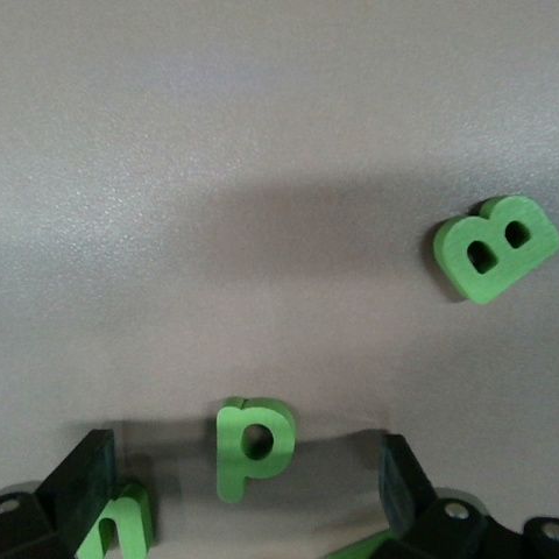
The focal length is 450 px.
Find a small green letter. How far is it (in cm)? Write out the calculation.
Location: (245, 459)
Edge pixels: (217, 450), (292, 450)
Span in the image = 292 - 217 = 75 px
Real span ~ 2.4 cm
Distance = focal length * real span / span in the image = 450 * 2.4 / 75 = 14.4 cm
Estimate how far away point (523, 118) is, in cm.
13.3
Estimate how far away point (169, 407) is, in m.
0.149
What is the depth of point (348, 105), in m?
0.134
